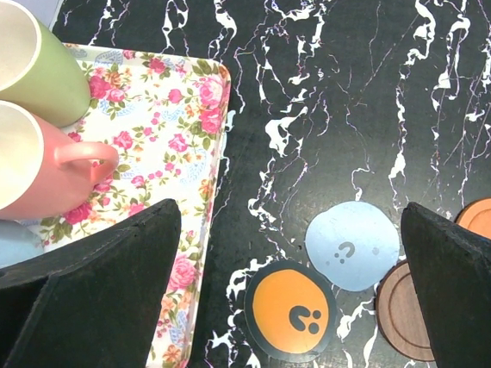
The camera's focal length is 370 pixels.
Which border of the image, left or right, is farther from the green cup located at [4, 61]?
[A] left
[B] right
B
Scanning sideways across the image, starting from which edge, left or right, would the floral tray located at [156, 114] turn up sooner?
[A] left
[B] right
A
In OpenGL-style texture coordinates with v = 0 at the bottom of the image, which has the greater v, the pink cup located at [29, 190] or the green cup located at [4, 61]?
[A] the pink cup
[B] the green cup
B
